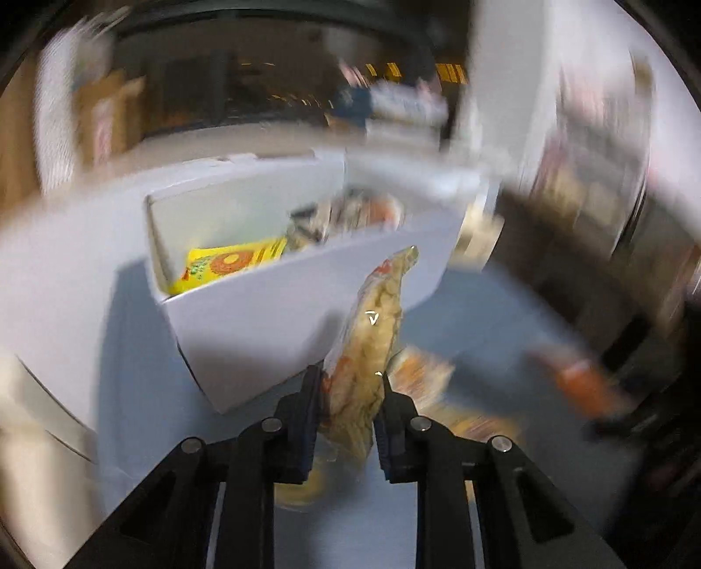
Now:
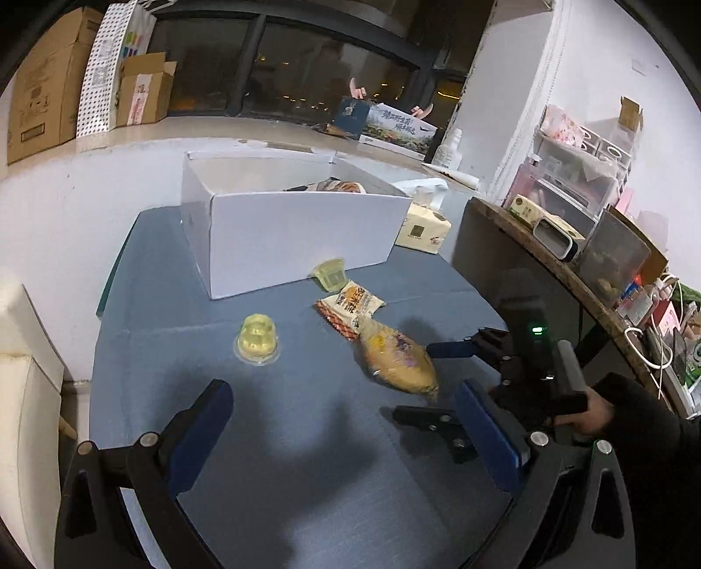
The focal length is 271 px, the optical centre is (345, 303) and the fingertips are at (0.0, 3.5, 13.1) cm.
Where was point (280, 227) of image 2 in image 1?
[282, 305]
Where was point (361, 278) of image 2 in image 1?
[414, 330]
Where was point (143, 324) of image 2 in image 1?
[141, 462]
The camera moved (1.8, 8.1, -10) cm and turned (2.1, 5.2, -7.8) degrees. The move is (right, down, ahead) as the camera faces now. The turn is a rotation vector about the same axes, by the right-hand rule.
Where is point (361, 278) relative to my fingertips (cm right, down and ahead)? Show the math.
Match in image 1: (414, 330)
Lens distortion: small
With the camera's turn undone = (414, 330) rotated by (-2.1, -5.2, 7.8) degrees = (384, 347)
Parallax in y = 347 - 278 = 69 px
Pixels from centre = 347 - 303 = 44 px
Depth = (focal length · move down - pixels from centre · move ahead) / parallax = (271 · 8.1 - 44 · (-10)) / 69 = (2195.1 - (-440)) / 69 = 2635.1 / 69 = 38.2 cm
Right of the camera = (x - centre x) · depth / focal length = (361 - 345) · 38.2 / 271 = 2.3 cm
Down from the camera = (y - centre y) · depth / focal length = (278 - 303) · 38.2 / 271 = -3.5 cm
From the fingertips = (right, down, depth) - fingertips = (2.3, -3.5, 38.2) - (0.0, 3.5, 13.1) = (2.3, -7.0, 25.1) cm
Would the fingertips close on that exact spot? no
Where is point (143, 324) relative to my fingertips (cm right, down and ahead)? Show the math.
Match in image 1: (141, 462)
Lens distortion: too large to triangulate
Estimated depth ≈ 21.4 cm
Right of the camera ≈ -20.2 cm
Down from the camera ≈ 2.1 cm
From the fingertips = (right, down, depth) - fingertips = (-20.2, 2.1, 21.4) - (0.0, 3.5, 13.1) = (-20.2, -1.4, 8.3) cm
Would the fingertips close on that exact spot? no
